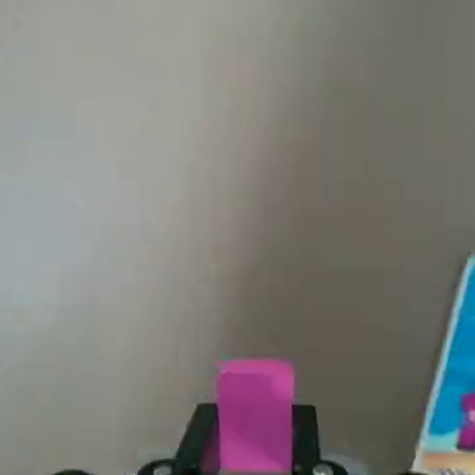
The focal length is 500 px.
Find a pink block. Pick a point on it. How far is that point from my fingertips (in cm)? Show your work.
Where the fingertips would meet: at (257, 431), depth ≈ 15.6 cm
Pink block: at (254, 388), depth ≈ 14.8 cm
Ahead = object depth - fingertip depth = 14.8 - 15.6 = -0.8 cm
Right of the fingertips ≈ -0.1 cm
Down from the fingertips ≈ -1.6 cm
Straight-line distance = √(ahead² + right² + down²) = √((-0.8)² + (-0.1)² + (-1.6)²) = 1.8 cm
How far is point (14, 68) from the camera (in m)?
0.267
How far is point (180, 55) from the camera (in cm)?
26.7
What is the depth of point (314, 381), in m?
0.299
